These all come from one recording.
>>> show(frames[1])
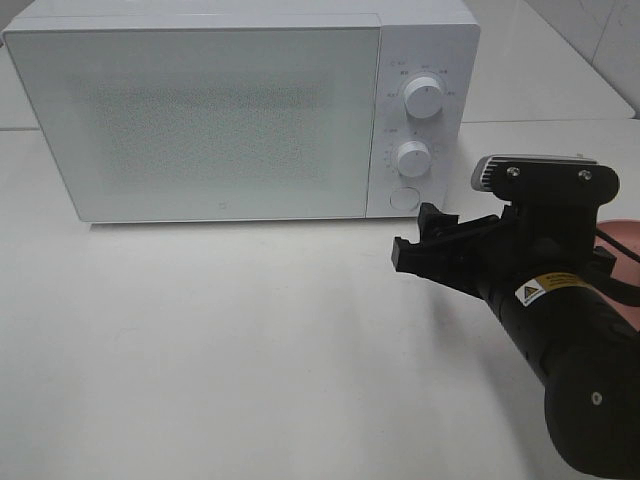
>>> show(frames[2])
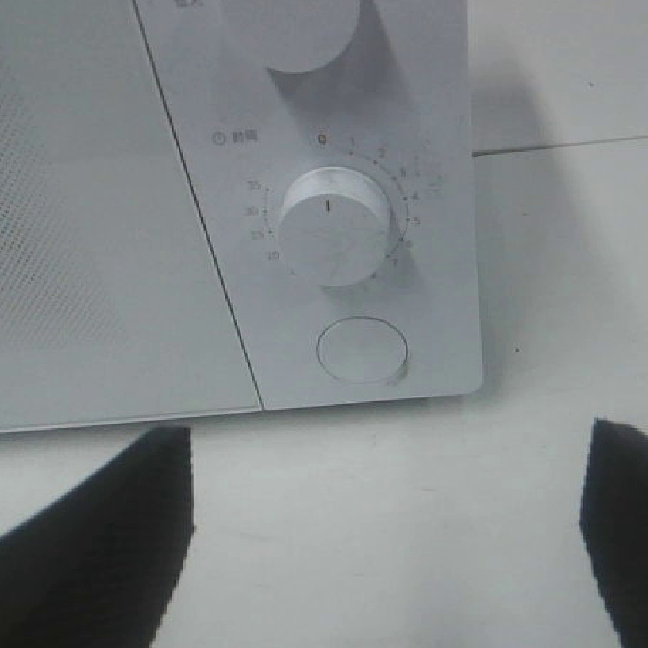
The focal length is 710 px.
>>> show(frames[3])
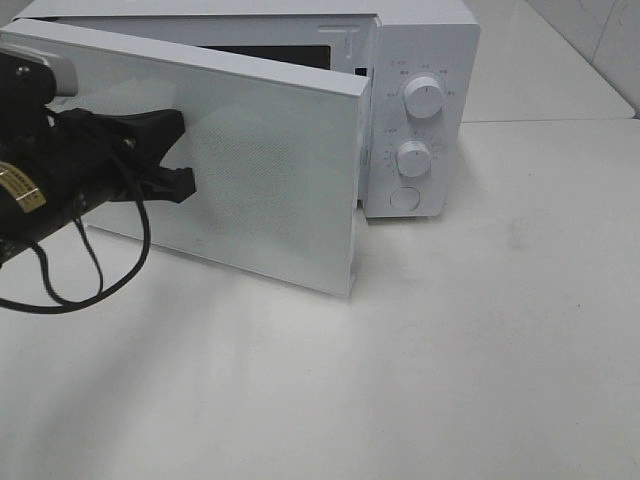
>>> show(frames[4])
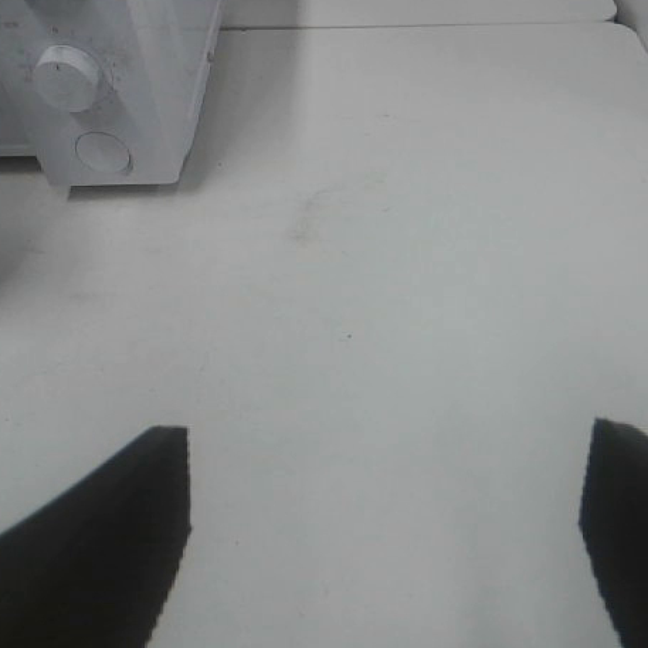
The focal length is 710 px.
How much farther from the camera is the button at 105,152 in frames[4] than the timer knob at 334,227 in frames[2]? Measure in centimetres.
26.5
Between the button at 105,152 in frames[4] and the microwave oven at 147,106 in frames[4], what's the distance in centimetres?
5.1
